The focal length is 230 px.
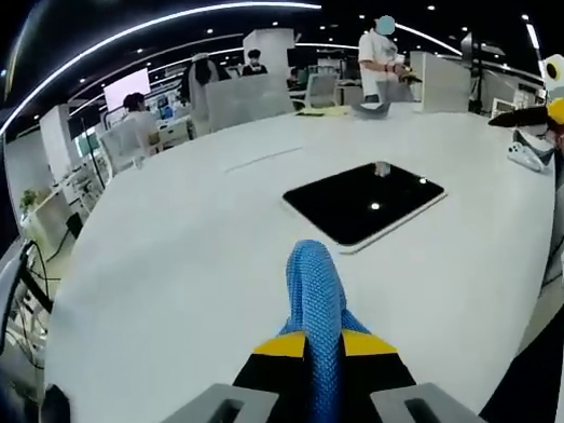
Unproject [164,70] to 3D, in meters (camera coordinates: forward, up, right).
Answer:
(4.980, 4.039, -3.525)

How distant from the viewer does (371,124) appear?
0.742 metres

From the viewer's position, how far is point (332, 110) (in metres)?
1.075

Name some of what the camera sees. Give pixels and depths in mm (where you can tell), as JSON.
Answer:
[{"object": "mirror", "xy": [365, 203]}, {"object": "blue cleaning cloth", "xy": [316, 291], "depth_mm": 111}, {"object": "white worktop", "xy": [175, 270], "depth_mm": 261}]

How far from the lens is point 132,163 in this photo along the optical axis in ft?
5.831

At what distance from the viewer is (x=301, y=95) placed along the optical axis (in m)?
2.952

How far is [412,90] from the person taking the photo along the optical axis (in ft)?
4.941

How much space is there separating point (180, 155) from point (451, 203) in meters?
0.825

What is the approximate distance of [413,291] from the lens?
0.579 feet

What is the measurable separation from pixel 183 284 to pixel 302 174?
0.948ft

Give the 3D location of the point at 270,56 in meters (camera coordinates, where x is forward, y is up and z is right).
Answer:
(5.090, 4.141, -0.486)

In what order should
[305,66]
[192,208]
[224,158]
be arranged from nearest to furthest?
[192,208] → [224,158] → [305,66]

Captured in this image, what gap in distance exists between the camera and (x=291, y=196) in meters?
0.348

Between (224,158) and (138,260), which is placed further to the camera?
(224,158)

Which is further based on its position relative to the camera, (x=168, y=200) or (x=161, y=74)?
(x=161, y=74)

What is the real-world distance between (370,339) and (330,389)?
28 mm

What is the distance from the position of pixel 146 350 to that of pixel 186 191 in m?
0.353

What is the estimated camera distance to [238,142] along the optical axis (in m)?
0.732
